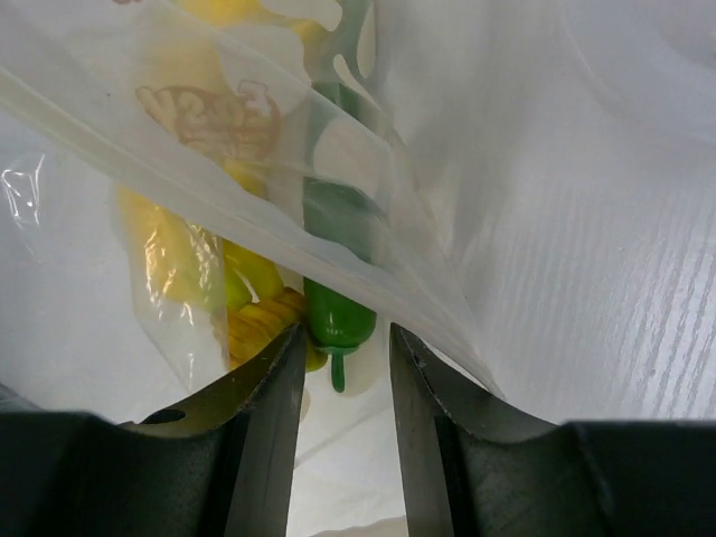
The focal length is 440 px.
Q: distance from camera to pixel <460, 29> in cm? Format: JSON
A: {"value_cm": 19.1}
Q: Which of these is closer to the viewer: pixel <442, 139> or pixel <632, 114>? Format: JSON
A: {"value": "pixel <632, 114>"}
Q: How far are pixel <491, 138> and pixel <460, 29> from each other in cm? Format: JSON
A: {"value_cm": 5.0}
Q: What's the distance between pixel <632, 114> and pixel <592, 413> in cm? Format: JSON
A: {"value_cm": 12.2}
